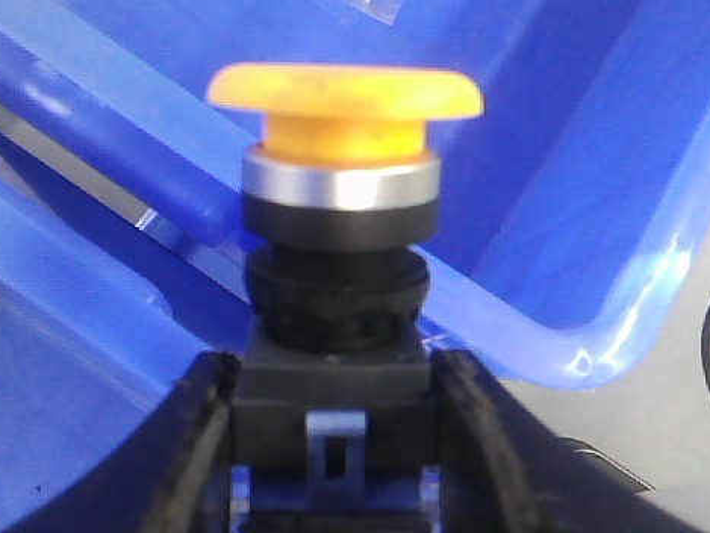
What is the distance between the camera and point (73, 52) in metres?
0.19

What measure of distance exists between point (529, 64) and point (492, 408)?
0.34 meters

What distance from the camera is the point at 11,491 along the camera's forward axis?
304 mm

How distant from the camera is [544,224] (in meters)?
0.31

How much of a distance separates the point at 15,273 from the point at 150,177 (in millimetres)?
46

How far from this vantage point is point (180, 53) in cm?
36.7

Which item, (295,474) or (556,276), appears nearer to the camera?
(295,474)

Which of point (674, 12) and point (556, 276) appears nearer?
point (556, 276)

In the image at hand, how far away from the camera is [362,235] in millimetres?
102

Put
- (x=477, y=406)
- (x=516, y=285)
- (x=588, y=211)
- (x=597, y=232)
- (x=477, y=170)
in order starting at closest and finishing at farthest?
(x=477, y=406) < (x=597, y=232) < (x=588, y=211) < (x=516, y=285) < (x=477, y=170)

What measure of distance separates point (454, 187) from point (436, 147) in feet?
0.08

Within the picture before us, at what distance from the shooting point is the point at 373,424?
10.6cm

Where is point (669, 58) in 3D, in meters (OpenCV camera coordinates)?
(0.124, -0.082, 0.296)

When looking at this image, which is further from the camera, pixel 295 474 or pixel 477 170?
pixel 477 170

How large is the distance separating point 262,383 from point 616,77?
0.31 m

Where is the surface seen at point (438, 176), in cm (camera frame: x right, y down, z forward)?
(1.2, -1.3, 10.9)

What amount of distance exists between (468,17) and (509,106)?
0.186 ft

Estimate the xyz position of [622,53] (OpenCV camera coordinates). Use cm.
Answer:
(13.8, -11.0, 38.6)

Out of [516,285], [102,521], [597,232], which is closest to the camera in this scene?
[102,521]

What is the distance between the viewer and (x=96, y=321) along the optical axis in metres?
0.18

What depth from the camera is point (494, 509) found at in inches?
3.31

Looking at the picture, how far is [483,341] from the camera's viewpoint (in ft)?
0.63

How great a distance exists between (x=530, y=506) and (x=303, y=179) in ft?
0.16
